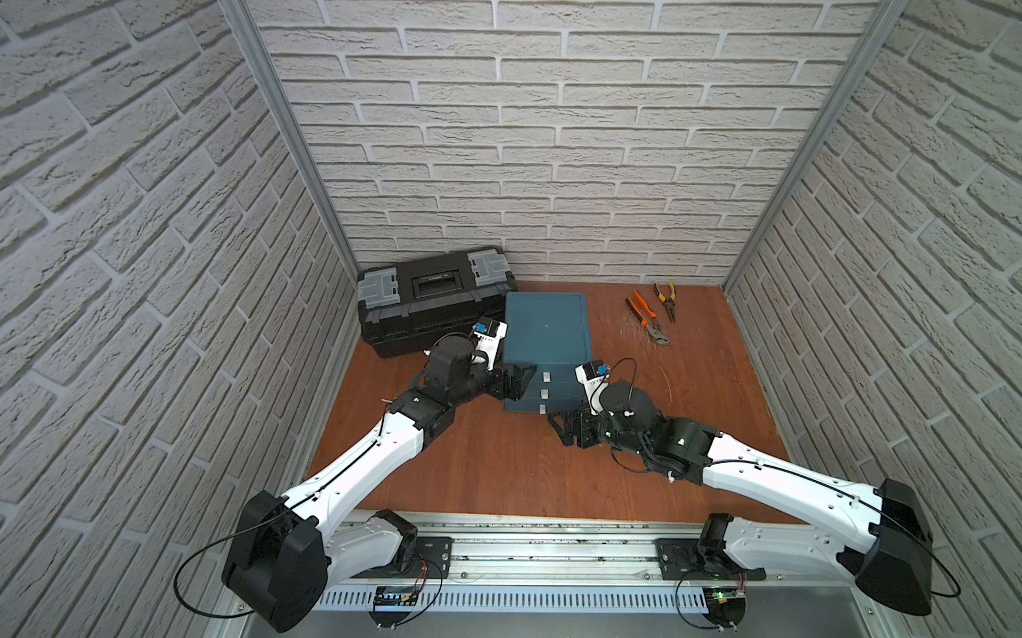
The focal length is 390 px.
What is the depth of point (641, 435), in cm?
56.1
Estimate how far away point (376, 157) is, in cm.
94.5
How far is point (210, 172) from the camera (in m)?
0.662
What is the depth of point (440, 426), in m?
0.587
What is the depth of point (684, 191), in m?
1.024
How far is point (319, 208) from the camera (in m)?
1.020
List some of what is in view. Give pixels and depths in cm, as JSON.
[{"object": "orange handled pliers", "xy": [649, 318], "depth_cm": 114.9}, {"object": "yellow handled pliers", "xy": [668, 301], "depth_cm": 118.6}, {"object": "black plastic toolbox", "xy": [413, 308], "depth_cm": 94.2}]
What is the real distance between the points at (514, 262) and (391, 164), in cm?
43.9
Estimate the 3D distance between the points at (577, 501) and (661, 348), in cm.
48.6
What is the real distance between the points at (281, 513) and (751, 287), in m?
1.246
